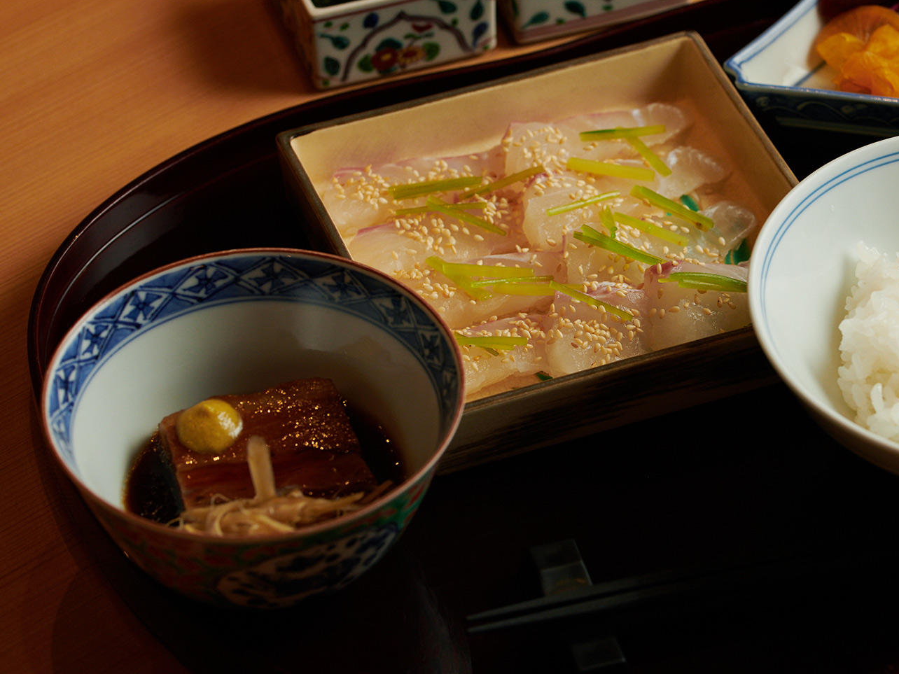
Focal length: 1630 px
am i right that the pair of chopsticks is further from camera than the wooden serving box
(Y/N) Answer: N
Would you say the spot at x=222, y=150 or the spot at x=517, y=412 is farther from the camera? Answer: the spot at x=222, y=150
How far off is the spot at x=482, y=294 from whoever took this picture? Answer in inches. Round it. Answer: about 19 inches
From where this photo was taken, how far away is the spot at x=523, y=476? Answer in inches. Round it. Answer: about 18 inches
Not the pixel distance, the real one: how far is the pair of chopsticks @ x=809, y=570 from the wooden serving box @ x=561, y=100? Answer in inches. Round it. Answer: about 8 inches
